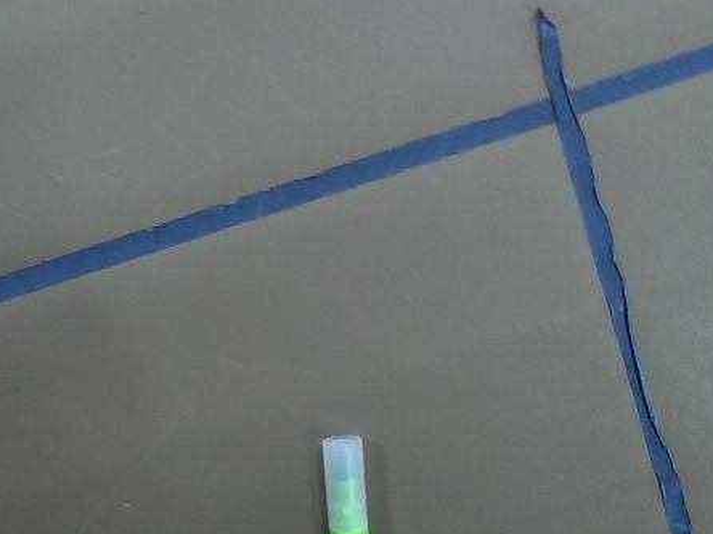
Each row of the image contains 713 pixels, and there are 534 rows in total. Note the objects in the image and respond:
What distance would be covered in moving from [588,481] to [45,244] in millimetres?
237

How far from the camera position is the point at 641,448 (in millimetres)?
305

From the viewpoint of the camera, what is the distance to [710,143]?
0.299m

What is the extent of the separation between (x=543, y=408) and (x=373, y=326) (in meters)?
0.077

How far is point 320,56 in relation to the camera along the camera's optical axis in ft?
0.946

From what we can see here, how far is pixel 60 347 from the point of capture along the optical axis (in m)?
0.290

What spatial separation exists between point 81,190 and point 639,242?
0.220m

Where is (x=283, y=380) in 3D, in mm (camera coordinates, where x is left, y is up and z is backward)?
(29, -45, -296)

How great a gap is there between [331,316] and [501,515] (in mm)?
108

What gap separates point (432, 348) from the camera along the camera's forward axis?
298 millimetres

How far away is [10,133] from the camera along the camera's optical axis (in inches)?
11.18

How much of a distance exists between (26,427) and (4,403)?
1.3 centimetres

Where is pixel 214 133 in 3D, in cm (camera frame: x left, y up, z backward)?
(5.4, 5.1, -28.8)

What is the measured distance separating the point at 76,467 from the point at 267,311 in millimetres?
99

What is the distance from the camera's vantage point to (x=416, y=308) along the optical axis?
29.6cm

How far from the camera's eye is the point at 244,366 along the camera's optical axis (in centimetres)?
29.4

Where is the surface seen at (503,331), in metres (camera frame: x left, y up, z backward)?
(-0.059, -0.026, -0.299)

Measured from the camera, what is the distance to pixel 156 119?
287mm
